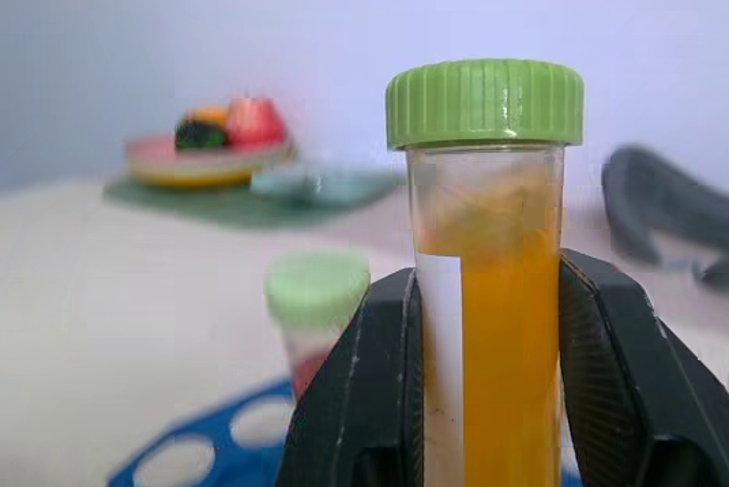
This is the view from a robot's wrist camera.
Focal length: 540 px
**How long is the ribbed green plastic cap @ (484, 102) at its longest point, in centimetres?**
3.2 cm

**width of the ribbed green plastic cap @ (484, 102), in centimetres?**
1.2 cm

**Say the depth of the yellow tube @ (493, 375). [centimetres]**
8.5 cm

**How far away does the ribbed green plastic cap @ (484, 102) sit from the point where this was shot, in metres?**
0.078 m

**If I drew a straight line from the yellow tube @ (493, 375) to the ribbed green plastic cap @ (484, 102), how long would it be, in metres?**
0.041 m

